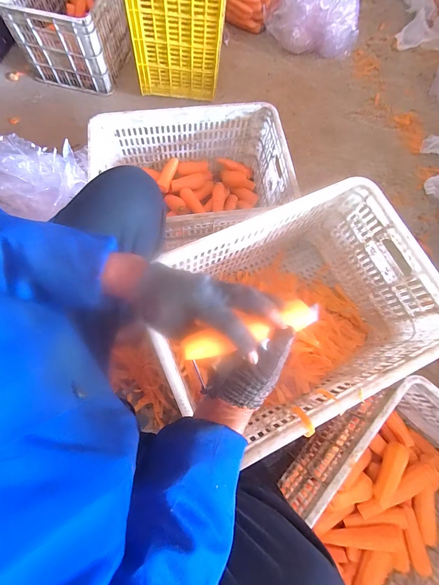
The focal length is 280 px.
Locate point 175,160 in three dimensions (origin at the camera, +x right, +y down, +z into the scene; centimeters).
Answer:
(-14.8, -44.0, 88.1)

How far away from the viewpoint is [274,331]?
12.83 inches

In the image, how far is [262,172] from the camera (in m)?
0.900

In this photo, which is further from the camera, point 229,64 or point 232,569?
point 229,64

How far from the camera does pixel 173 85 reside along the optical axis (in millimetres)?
1035

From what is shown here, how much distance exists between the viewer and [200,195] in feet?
2.996

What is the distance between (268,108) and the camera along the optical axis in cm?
77.3

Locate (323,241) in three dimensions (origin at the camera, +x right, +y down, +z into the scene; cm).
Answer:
(33.8, -17.2, 93.0)

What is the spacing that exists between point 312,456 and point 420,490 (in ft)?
0.829

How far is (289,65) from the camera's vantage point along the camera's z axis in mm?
1163

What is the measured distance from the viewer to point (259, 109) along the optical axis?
2.545ft

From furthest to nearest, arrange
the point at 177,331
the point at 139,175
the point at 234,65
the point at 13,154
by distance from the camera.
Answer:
1. the point at 234,65
2. the point at 13,154
3. the point at 139,175
4. the point at 177,331

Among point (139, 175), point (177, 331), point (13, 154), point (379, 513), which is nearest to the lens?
point (177, 331)

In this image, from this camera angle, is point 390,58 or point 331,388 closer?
point 331,388

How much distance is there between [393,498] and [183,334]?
2.412ft

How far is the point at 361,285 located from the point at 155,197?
0.660 meters

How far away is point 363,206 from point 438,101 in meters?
0.996

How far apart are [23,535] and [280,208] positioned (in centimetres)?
62.8

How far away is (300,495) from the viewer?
2.078ft

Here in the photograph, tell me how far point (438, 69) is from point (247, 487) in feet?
5.915

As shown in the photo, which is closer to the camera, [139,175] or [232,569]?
[232,569]

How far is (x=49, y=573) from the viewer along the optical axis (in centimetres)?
16.2

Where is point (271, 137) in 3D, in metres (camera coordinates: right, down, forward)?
(0.150, -0.456, 0.798)
